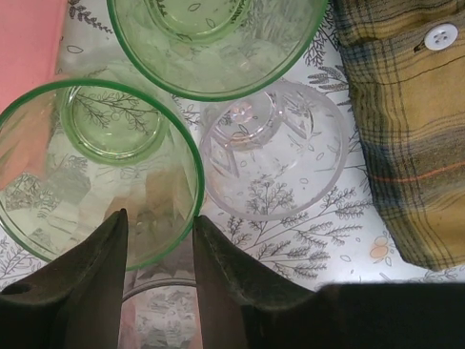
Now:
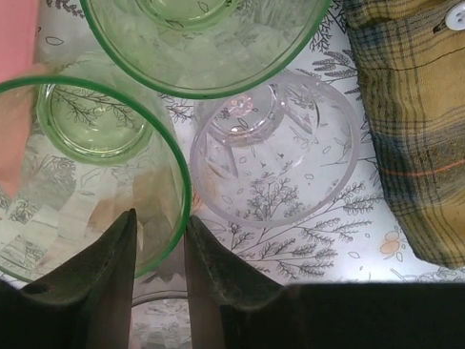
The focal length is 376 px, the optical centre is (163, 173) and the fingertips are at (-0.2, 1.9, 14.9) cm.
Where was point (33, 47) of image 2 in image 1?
[56, 54]
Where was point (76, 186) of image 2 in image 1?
[92, 184]
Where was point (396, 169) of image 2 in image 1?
[384, 175]
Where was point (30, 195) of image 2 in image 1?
[50, 190]
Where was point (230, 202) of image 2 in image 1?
[231, 203]
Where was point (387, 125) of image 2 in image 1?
[375, 134]
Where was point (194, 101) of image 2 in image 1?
[202, 105]
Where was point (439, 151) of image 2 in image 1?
[422, 159]
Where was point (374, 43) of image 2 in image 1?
[362, 59]
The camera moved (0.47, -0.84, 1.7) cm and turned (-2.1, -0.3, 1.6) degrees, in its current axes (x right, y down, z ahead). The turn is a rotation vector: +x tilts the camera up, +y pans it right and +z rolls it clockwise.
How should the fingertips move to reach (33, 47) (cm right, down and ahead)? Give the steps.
In image 1: (56, 54)
Lens distortion: small
With the camera's turn undone = (56, 54) rotated by (2.1, 0.3, -1.6) degrees = (53, 42)
Shift in x = 53 - 33 = 20 px
Pixels from centre = 53 - 163 = -110 px
Depth = (focal length * move right - pixels from centre * move ahead) / shift = (376 * 0.47 - (-110) * 1.7) / 20 = (176.72 - (-187)) / 20 = 363.72 / 20 = 18.2 cm
Right of the camera = (x - centre x) * depth / focal length = (33 - 163) * 18.2 / 376 = -6.3 cm
Down from the camera = (y - centre y) * depth / focal length = (47 - 173) * 18.2 / 376 = -6.1 cm
From the fingertips = (right, down, depth) - fingertips = (-6.3, -6.1, 18.2) - (-0.2, 1.9, 14.9) = (-6.1, -8.0, 3.3) cm
Would closing now pinch that exact spot? no
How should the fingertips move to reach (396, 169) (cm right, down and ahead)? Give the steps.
In image 1: (384, 175)
Lens distortion: small
With the camera's turn undone = (384, 175) rotated by (2.1, 0.3, -1.6) degrees = (387, 155)
Shift in y = 155 - 169 = -14 px
Pixels from centre = 155 - 173 = -18 px
Depth = (focal length * move down - pixels from centre * move ahead) / shift = (376 * (-0.84) - (-18) * 1.7) / (-14) = (-315.84 - (-30.6)) / (-14) = -285.24 / (-14) = 20.4 cm
Right of the camera: about 12.8 cm
Down from the camera: about -0.3 cm
From the fingertips = (right, down, depth) - fingertips = (12.8, -0.3, 20.4) - (-0.2, 1.9, 14.9) = (13.0, -2.2, 5.5) cm
Would closing now pinch that exact spot? no
